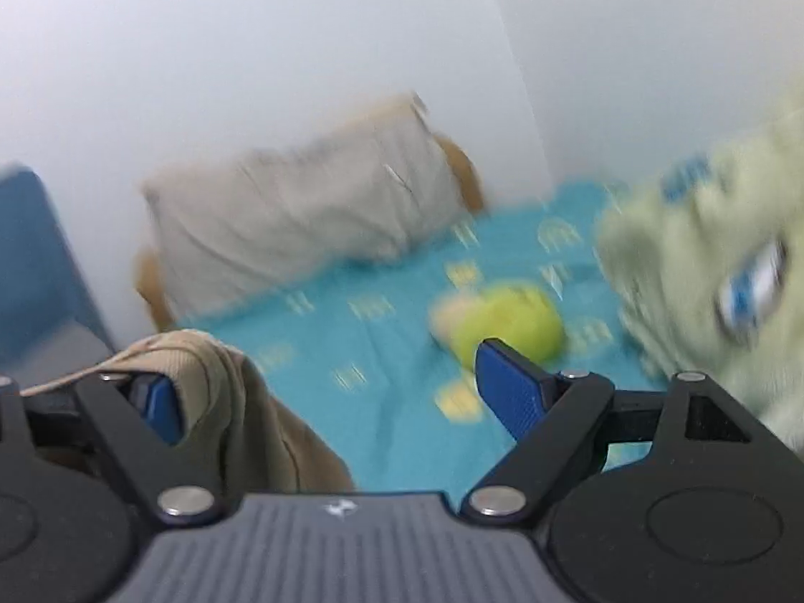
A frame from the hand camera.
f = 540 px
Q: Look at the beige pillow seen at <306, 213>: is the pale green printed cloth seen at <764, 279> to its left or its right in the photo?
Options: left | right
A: right
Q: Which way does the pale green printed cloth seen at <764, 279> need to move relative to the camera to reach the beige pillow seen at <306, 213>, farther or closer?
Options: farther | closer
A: farther
